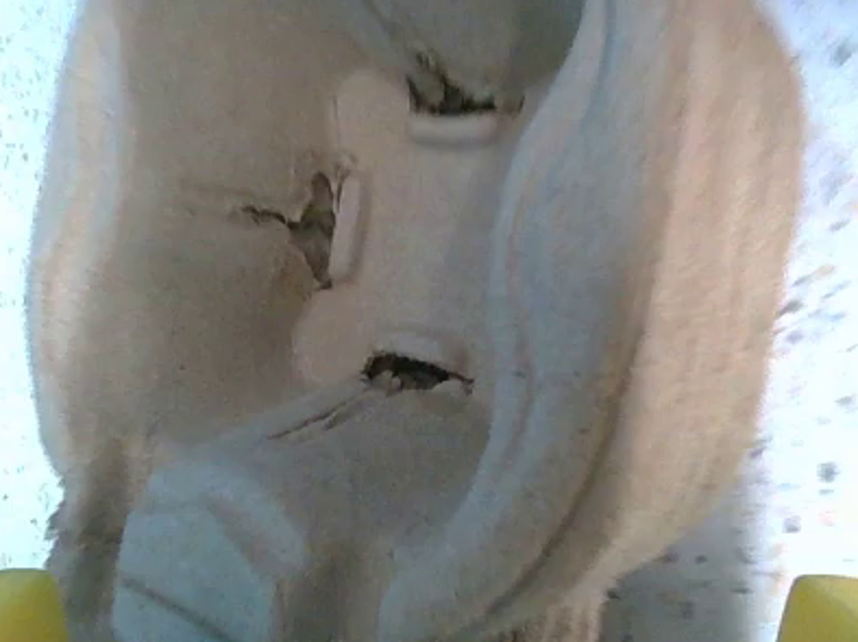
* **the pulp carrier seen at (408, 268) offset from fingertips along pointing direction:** 6 centimeters
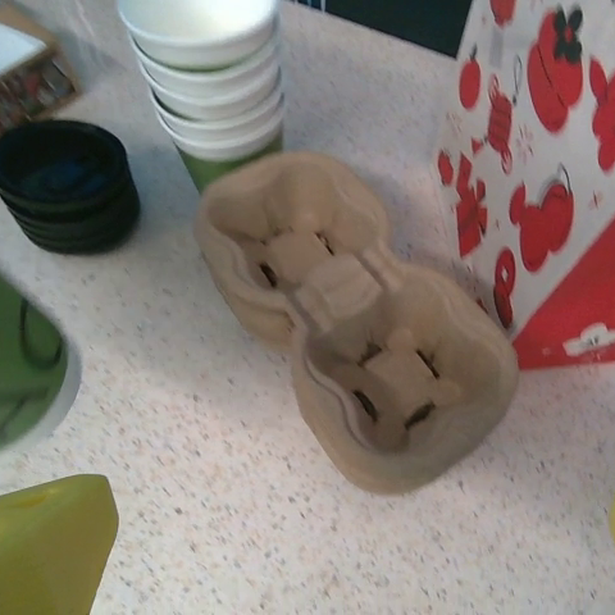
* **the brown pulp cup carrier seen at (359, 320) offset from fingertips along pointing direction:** 18 centimeters
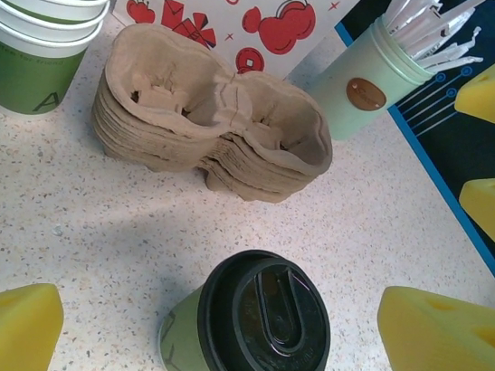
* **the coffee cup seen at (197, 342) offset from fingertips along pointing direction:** 6 centimeters
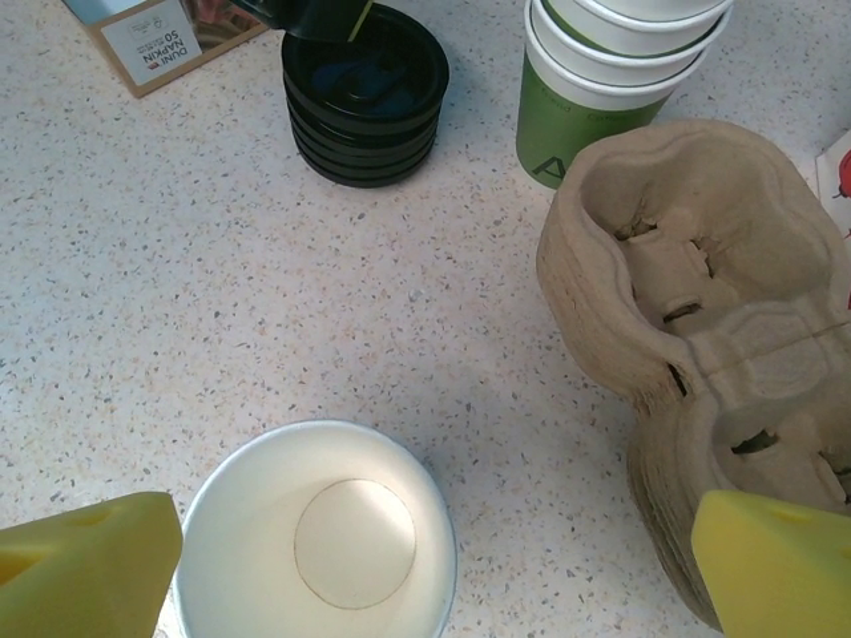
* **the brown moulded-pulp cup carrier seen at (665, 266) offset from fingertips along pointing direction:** 17 centimeters
